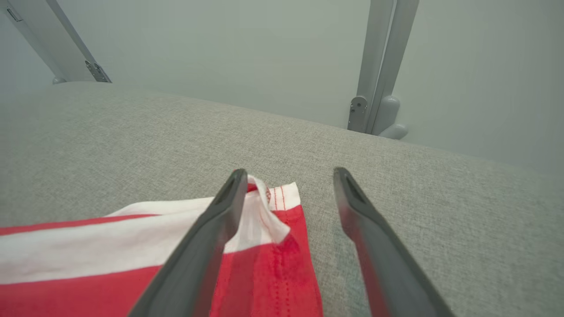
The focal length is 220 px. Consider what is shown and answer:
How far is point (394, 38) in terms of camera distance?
1.258ft

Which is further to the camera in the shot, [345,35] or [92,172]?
[345,35]

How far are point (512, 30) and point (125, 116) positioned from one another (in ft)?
1.905

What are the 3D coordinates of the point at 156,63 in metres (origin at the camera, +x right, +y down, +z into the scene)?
(-0.380, -0.290, 0.657)

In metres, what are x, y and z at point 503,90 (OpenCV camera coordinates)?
(0.397, -0.119, 0.365)

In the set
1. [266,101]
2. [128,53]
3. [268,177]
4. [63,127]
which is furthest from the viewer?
[128,53]

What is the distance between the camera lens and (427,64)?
39.2cm

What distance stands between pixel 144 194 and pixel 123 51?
0.685 metres

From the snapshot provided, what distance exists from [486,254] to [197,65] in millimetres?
673

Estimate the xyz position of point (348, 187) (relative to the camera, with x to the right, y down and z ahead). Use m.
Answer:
(0.029, 0.013, 0.091)

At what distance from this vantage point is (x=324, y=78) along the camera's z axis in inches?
19.00

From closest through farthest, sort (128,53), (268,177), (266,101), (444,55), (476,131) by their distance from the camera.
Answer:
(268,177) < (444,55) < (476,131) < (266,101) < (128,53)

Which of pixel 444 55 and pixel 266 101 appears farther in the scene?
pixel 266 101

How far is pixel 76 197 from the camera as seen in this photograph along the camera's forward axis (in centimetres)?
18.6

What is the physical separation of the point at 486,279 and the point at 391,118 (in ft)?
1.401

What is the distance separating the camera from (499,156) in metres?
0.445

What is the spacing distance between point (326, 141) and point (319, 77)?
1.084ft

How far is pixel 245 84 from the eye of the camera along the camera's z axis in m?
0.578

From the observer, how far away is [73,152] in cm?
23.3

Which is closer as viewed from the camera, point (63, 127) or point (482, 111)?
point (63, 127)

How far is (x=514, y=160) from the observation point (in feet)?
1.424

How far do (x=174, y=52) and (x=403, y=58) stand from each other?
57.3cm

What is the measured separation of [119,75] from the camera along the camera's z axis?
73.3 centimetres
